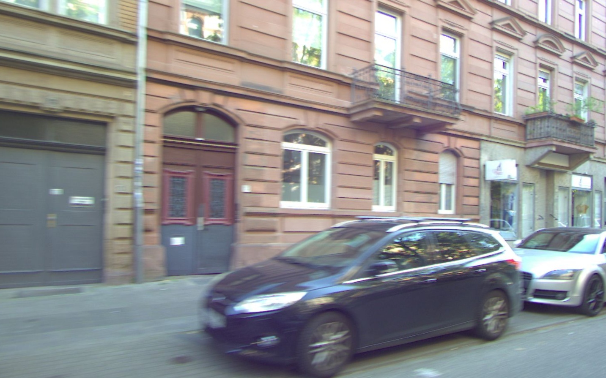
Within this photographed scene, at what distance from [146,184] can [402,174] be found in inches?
289

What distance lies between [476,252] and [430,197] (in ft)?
25.9

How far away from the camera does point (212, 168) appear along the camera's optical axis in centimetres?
947

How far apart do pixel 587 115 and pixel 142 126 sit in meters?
18.9

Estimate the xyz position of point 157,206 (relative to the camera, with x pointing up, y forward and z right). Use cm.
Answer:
(-36, 874, -309)

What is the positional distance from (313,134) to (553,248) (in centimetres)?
612

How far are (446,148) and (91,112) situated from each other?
10.6m

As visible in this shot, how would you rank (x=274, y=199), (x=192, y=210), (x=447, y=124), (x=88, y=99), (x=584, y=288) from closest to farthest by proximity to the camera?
(x=584, y=288)
(x=88, y=99)
(x=192, y=210)
(x=274, y=199)
(x=447, y=124)

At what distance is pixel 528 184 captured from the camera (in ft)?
52.6

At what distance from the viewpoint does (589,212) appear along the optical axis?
1859cm

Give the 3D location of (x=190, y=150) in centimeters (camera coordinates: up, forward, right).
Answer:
(81, 920, -249)

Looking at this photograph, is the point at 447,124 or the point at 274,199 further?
the point at 447,124

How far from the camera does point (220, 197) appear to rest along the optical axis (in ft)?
31.3

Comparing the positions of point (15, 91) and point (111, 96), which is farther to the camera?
point (111, 96)

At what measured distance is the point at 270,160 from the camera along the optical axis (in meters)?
9.98

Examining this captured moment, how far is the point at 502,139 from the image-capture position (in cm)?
1498

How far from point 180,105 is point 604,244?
851 cm

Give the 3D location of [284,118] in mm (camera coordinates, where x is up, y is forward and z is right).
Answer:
(1650, 10182, -463)

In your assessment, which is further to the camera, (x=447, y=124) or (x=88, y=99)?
(x=447, y=124)

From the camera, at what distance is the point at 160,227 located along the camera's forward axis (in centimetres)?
875

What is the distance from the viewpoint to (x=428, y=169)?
13.0 metres

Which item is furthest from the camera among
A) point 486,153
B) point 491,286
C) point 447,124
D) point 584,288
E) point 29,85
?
point 486,153

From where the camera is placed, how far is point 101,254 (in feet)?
25.7
